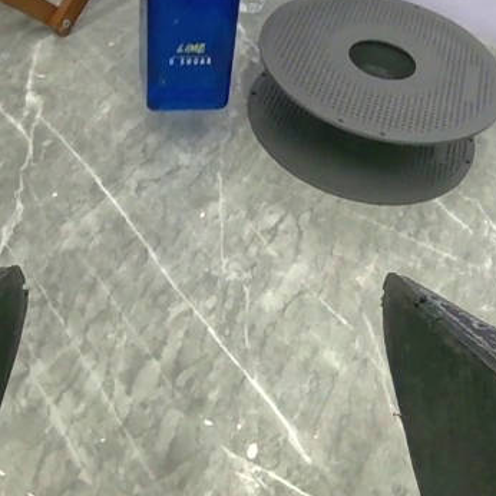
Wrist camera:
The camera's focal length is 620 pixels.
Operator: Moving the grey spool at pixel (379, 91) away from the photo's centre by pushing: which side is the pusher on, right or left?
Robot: left
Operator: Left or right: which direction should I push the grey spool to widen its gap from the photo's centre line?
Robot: right
